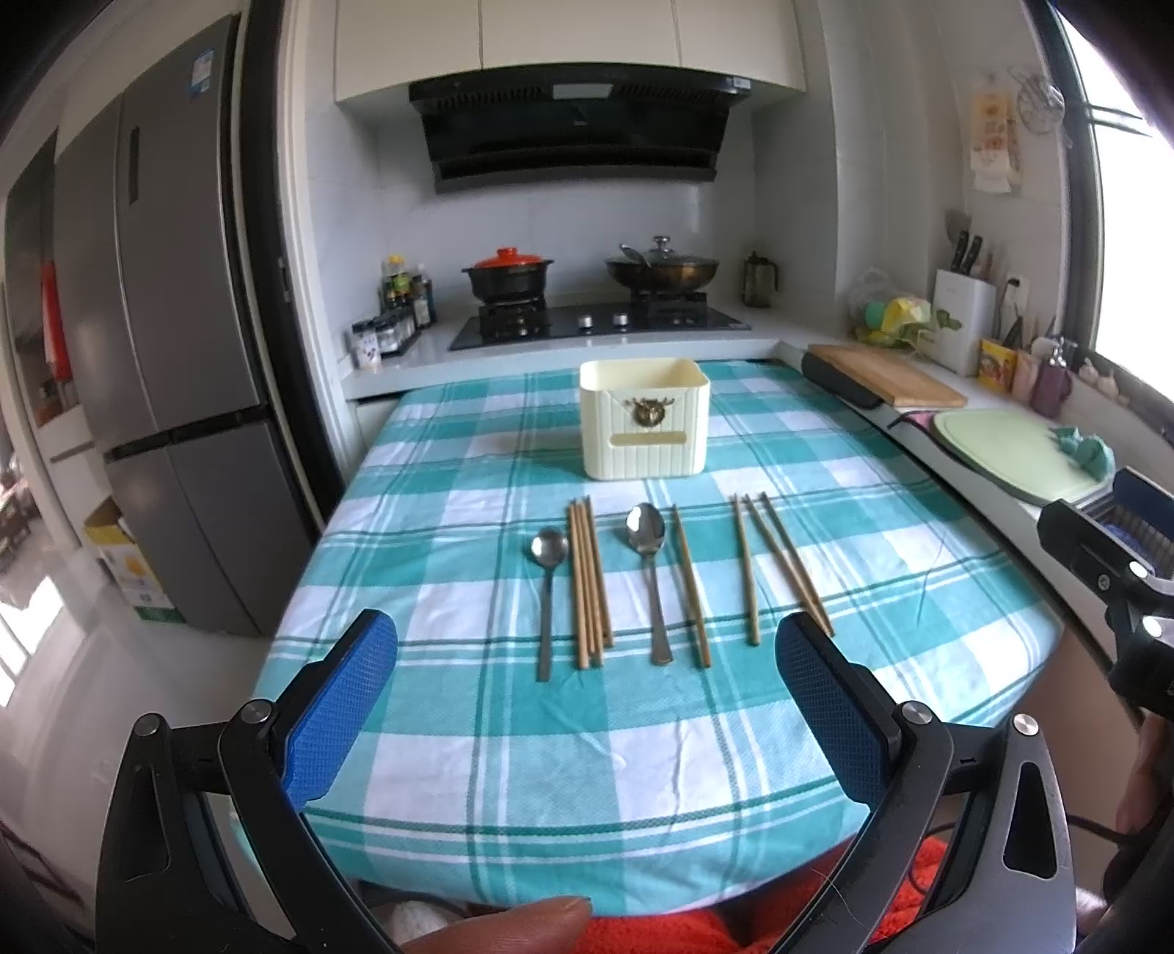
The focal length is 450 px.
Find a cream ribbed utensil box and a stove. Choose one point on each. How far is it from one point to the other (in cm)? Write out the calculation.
Cream ribbed utensil box: at (646, 412), depth ≈ 53.8 cm
Stove: at (503, 323), depth ≈ 112.2 cm
Difference in the image plane ≈ 44.0 cm
Depth difference = 112.2 - 53.8 = 58.4 cm
Total distance = √(difference in the image plane² + depth difference²) = √(44.0² + 58.4²) = 73.1 cm
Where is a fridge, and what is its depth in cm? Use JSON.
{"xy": [246, 538], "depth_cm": 101.0}
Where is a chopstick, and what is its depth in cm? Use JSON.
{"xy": [690, 581], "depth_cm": 41.8}
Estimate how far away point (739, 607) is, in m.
0.39
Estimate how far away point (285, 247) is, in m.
0.67
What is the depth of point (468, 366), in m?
0.94
